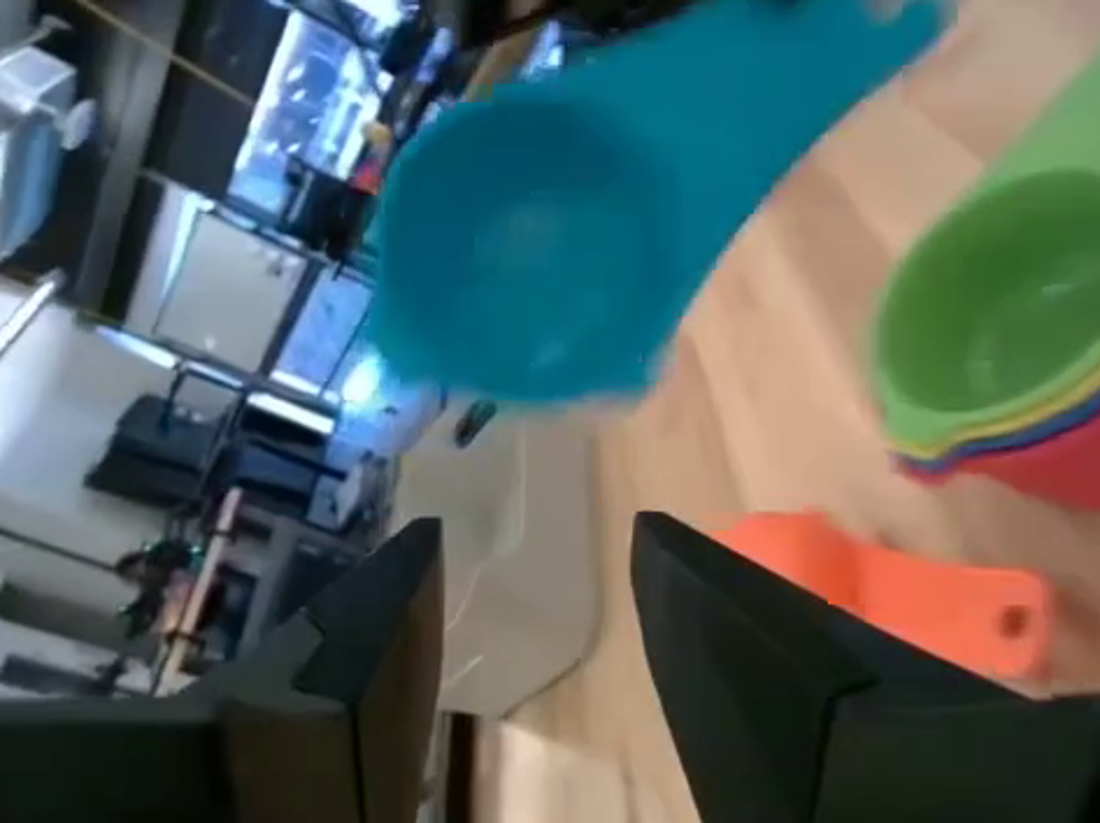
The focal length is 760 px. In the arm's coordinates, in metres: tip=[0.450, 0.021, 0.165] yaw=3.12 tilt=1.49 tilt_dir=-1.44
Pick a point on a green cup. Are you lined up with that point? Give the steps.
Green cup: at (1026, 294)
Where the gripper would land if it went straight down: right of the picture
Error right in the picture: about 0.071 m, after correcting for the viewing angle (in raw pixels, the point is left of the landing spot)
Error up in the picture: about 0.115 m
Picture right, in the arm's axes = (cos(yaw), sin(yaw)) = (cos(3.12), sin(3.12)) = (-1.000, 0.022)
Picture up, in the arm's axes = (-sin(yaw), cos(yaw)) = (-0.022, -1.000)
Move = error right * picture right + error up * picture up = 0.071 * (-1.000, 0.022) + 0.115 * (-0.022, -1.000) = (-0.074, -0.113) m
Goal = tip + move = (0.450, 0.021) + (-0.074, -0.113) = (0.376, -0.092) m
Length of the move = sqrt((-0.074)^2 + (-0.113)^2) = 0.135 m
Lined up (within 0.02 m)? 0.135 >= 0.02, so no
